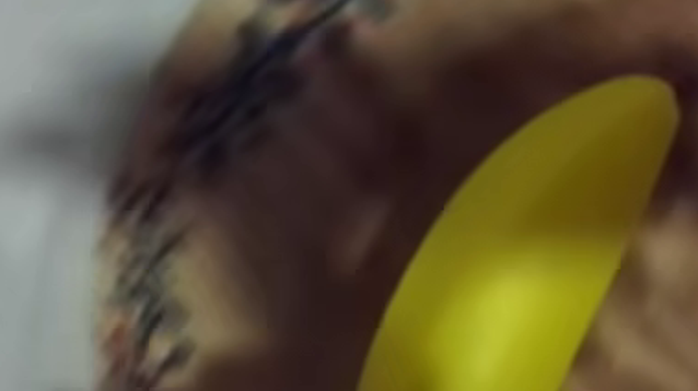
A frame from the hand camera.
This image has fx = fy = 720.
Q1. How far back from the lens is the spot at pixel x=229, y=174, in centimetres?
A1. 18.1 centimetres

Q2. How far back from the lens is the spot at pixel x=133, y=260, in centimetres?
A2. 19.2 centimetres

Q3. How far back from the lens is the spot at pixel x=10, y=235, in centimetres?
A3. 20.0 centimetres

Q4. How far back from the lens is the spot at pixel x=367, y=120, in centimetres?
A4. 17.2 centimetres

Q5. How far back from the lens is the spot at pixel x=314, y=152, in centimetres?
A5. 17.6 centimetres

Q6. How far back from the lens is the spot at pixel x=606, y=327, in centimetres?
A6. 17.2 centimetres

